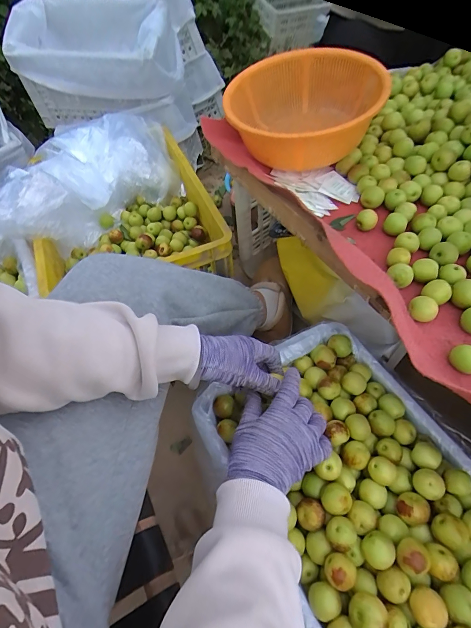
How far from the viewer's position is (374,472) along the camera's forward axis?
1.370 ft

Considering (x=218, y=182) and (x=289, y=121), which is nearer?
(x=289, y=121)

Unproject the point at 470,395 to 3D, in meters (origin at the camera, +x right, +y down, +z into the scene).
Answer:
(0.229, 0.079, 0.328)

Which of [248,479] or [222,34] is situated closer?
[248,479]

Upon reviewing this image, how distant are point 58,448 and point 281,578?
238mm

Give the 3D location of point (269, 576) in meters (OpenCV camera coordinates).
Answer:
(0.027, 0.207, 0.266)

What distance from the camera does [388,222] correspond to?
497 mm

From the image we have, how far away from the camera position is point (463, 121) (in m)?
0.562

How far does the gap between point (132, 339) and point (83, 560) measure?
204 mm

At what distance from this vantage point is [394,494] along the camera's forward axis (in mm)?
425

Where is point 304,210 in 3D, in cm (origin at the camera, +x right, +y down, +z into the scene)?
(9.9, -15.0, 48.8)

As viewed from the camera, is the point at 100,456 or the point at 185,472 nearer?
the point at 100,456

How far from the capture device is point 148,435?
41.8 centimetres

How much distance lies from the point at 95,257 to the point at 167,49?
37.12 inches

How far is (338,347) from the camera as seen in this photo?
1.741ft

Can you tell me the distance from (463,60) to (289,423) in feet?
2.836

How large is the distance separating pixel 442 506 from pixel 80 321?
46.7cm

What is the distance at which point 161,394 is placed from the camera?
445 mm

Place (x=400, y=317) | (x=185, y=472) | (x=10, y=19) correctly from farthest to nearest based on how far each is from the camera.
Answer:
(x=10, y=19)
(x=185, y=472)
(x=400, y=317)

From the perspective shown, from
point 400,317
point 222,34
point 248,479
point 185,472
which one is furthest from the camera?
point 222,34

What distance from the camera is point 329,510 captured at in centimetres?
39.3

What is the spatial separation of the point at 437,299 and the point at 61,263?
732 mm

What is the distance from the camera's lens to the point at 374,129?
64.4cm
